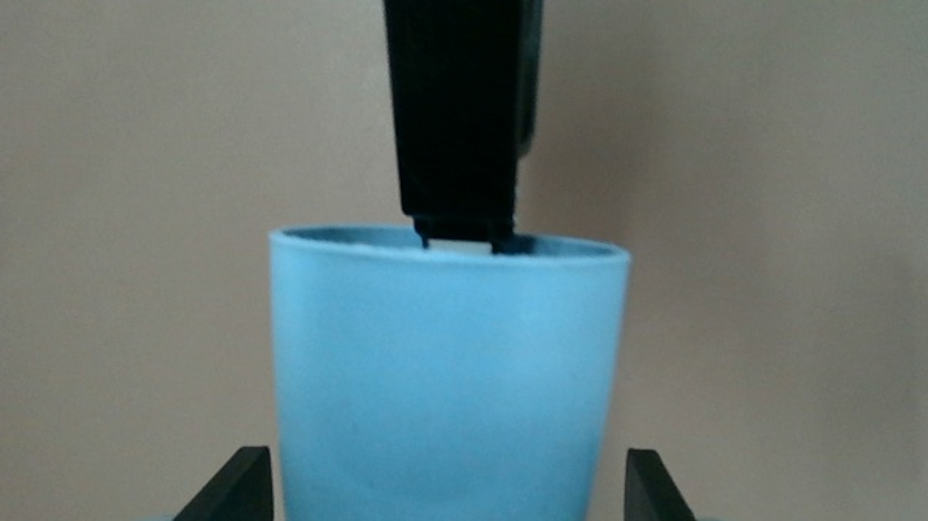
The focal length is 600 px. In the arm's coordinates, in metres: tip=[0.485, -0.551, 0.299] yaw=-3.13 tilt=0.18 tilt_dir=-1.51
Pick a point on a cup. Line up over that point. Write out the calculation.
Cup: pixel (446, 422)
Going straight down, the gripper lands at: (448, 485)
Gap right in the image ≈ 0.002 m
Gap up in the image ≈ 0.023 m
Image right, in the arm's axes = (cos(yaw), sin(yaw)) = (cos(-3.13), sin(-3.13)) = (-1.000, -0.012)
Image up, in the arm's axes = (-sin(yaw), cos(yaw)) = (0.012, -1.000)
Move = gap right × image right + gap up × image up = 0.002 × (-1.000, -0.012) + 0.023 × (0.012, -1.000) = (-0.002, -0.023) m
Goal = tip + move = (0.485, -0.551) + (-0.002, -0.023) = (0.483, -0.574) m
Distance to move = √((-0.002)² + (-0.023)²) = 0.023 m
Lined up before moving (within 0.02 m)? 0.023 ≥ 0.02, so no
